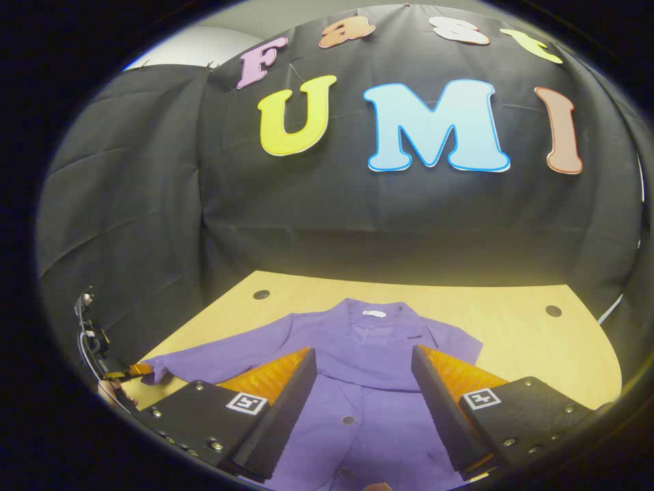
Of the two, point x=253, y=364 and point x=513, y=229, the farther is point x=513, y=229.
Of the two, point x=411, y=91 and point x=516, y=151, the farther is point x=411, y=91.
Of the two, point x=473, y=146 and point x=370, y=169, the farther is point x=370, y=169.
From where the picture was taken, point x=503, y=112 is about 29.4 cm away.
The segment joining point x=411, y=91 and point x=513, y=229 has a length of 49.1 cm.
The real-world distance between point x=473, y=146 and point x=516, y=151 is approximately 11.6 cm.
